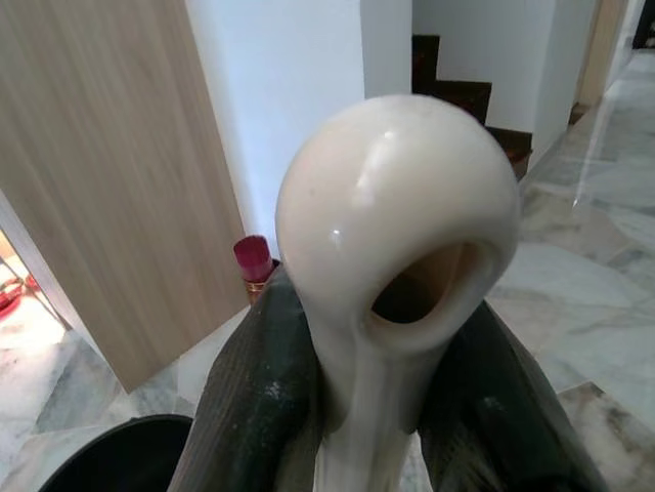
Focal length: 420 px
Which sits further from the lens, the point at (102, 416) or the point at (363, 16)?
It's the point at (102, 416).
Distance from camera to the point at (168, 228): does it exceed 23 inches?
Yes.
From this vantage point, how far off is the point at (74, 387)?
Estimated at 43.3 inches.
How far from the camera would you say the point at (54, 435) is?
It's roughly 39.0 inches from the lens.
